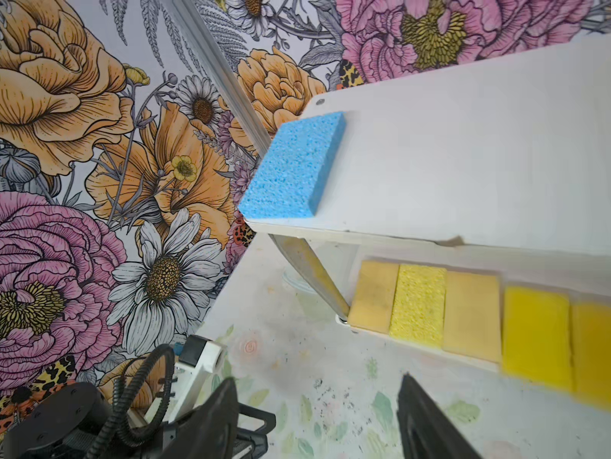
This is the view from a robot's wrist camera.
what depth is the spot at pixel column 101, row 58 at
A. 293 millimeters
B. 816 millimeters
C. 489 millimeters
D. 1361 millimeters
C

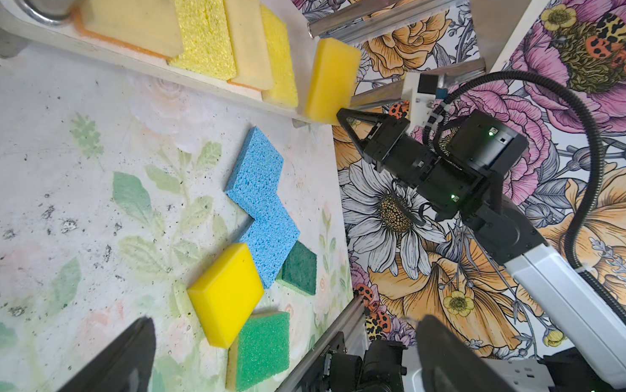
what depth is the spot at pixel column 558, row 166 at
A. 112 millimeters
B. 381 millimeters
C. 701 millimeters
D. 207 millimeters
C

